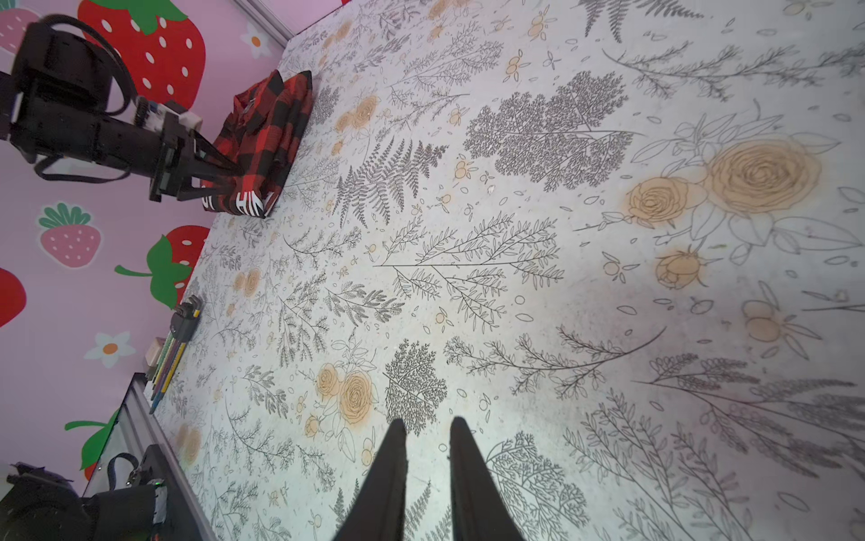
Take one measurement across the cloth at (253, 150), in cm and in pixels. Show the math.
True size: about 21.1 cm
Opposite edges: (232, 213), (280, 75)
Size in pixels = sqrt((280 - 232)^2 + (213 - 75)^2) = 146 px
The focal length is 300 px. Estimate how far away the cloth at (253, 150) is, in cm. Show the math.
Distance from the camera = focal length * true size / size in pixels = 300 * 21.1 / 146 = 43.4 cm
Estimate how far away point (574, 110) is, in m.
0.219
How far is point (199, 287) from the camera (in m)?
0.529
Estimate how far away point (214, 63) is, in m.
0.611
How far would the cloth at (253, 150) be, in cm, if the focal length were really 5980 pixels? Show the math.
Distance from the camera = focal length * true size / size in pixels = 5980 * 21.1 / 146 = 864.2 cm
